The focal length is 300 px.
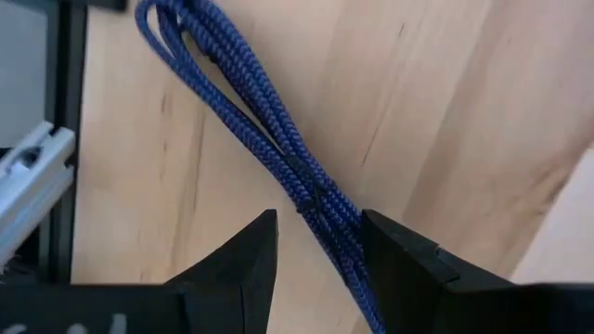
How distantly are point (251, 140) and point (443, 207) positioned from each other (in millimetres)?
78

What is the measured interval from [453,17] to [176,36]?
97mm

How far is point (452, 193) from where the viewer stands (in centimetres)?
11.3

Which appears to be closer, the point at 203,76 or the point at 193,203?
the point at 203,76

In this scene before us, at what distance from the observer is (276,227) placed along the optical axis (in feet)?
0.314

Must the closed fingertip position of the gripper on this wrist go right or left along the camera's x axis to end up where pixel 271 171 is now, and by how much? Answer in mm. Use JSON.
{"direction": "left", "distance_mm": 20}

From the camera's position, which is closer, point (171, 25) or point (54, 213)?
point (171, 25)

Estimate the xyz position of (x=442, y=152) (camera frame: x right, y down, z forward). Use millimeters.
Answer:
(54, -6, 111)

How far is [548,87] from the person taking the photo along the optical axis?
0.098 m

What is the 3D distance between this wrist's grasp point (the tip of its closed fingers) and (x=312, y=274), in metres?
0.039

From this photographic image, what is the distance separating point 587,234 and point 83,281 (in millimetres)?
236

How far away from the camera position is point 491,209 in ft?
0.367

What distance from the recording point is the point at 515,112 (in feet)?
0.335

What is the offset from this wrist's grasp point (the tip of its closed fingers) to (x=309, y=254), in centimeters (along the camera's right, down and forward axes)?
(-0.5, 1.9, 2.4)

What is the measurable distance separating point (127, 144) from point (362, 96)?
10.8 centimetres

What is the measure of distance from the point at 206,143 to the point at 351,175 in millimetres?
63

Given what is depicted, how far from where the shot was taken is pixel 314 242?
0.431 ft

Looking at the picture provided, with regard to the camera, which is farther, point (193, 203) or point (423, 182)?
point (193, 203)

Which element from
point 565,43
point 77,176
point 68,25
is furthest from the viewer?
point 77,176

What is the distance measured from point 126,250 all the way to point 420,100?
15.6cm

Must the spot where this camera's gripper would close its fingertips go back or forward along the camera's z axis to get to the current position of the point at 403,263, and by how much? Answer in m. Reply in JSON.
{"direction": "back", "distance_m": 0.035}

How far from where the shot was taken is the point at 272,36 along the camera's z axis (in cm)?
11.3

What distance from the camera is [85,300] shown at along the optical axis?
35 millimetres

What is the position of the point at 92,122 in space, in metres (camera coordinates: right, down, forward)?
(-0.096, -0.022, 0.141)

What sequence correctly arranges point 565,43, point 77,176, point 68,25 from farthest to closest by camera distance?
1. point 77,176
2. point 68,25
3. point 565,43

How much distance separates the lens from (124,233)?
0.502ft

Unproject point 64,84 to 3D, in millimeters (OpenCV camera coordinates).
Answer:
(-107, -39, 138)
